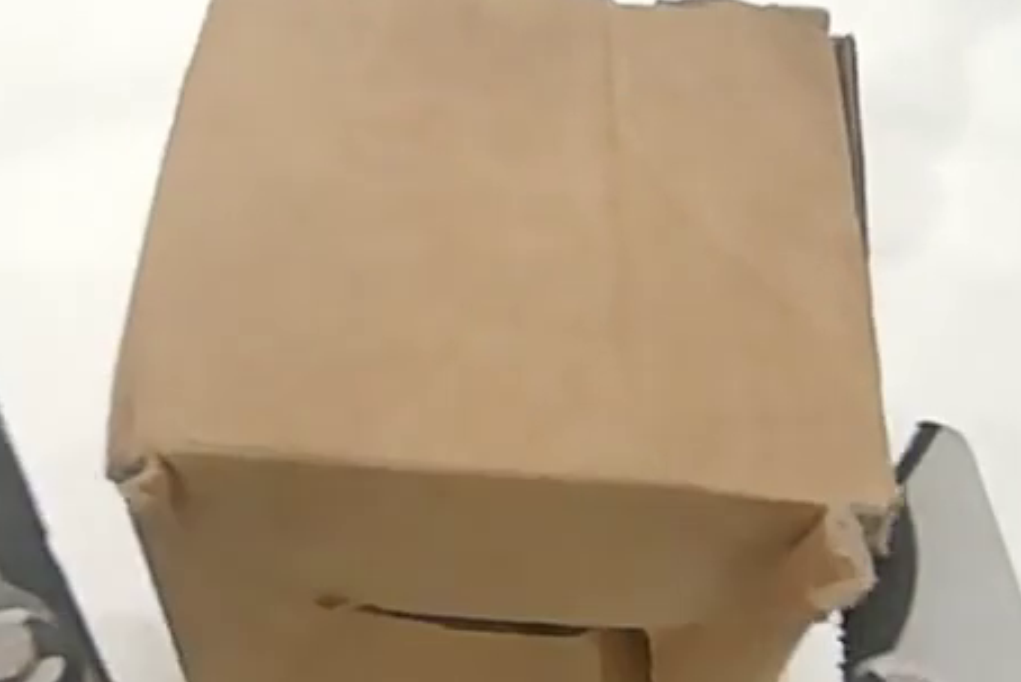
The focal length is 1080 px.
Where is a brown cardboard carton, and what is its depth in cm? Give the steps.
Location: (500, 460)
Edge pixels: (120, 352), (883, 423)
Span in the image = sqrt((883 - 120)^2 + (423 - 352)^2) = 766 px
Real span ≈ 7.4 cm
Distance from the camera = focal length * real span / span in the image = 1080 * 7.4 / 766 = 10.4 cm
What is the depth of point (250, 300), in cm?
10.7
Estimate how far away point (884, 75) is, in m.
0.271
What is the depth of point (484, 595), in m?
0.110
